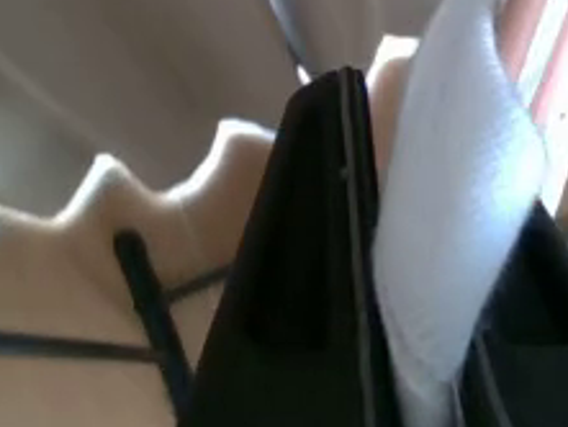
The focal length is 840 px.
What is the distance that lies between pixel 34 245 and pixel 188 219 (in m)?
0.256

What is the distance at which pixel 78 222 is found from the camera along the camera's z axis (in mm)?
1361

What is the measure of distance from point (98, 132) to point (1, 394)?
1.680 feet

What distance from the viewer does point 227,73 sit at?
1.081 metres

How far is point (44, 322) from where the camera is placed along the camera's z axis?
133.5 centimetres

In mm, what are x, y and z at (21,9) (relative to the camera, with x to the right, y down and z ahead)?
(-238, -187, 759)

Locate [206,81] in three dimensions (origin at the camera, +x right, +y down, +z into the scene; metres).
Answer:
(-0.101, -0.176, 1.103)

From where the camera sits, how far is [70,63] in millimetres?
886

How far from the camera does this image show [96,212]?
1.358 meters

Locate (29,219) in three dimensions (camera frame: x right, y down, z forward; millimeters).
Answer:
(-406, 7, 1368)

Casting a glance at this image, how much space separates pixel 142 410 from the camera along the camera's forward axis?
1286mm

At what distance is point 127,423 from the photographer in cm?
128.6

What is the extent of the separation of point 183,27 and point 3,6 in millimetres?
234

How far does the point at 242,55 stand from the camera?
3.383ft

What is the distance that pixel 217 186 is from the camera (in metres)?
1.332
